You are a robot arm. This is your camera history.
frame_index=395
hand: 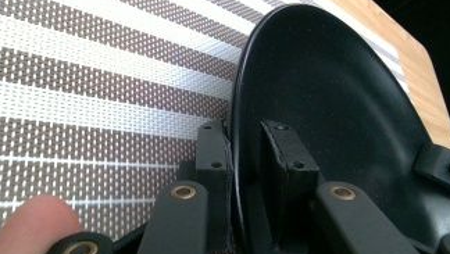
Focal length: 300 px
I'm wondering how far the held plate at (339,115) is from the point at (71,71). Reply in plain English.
The Euclidean distance from the point at (71,71) to the held plate at (339,115) measures 16.0 centimetres.
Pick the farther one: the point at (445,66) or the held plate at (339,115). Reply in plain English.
Comparing the held plate at (339,115) and the point at (445,66), the more distant object is the point at (445,66).
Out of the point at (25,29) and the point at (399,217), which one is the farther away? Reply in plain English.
Between the point at (25,29) and the point at (399,217), the one lying at greater depth is the point at (399,217).
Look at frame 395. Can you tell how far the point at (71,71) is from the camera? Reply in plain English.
The camera depth at the point at (71,71) is 10.4 centimetres.
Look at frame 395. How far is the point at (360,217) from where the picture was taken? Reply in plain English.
Measured from the camera, the point at (360,217) is 6.2 centimetres away.
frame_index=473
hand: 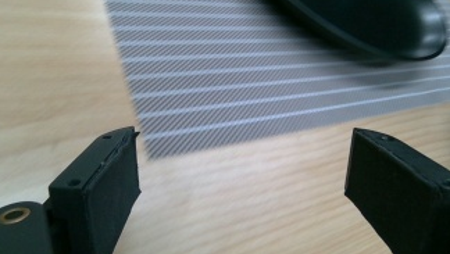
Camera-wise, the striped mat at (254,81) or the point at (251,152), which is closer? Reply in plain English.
From the camera's viewpoint, the closer of the striped mat at (254,81) and the point at (251,152) is the point at (251,152).
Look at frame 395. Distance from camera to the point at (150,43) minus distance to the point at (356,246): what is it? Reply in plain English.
Compared with the point at (356,246), the point at (150,43) is farther from the lens by 7.5 centimetres.
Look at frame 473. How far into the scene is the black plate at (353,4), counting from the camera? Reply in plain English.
The z-distance from the camera to the black plate at (353,4) is 29.9 centimetres.
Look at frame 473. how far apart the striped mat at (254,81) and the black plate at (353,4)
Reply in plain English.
The straight-line distance between the striped mat at (254,81) and the black plate at (353,4) is 17.0 centimetres.
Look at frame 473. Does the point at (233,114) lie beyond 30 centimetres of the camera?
no
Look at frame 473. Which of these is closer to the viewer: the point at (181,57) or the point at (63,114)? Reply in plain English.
Between the point at (181,57) and the point at (63,114), the lens is nearest to the point at (63,114).
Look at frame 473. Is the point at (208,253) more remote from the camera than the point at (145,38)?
no
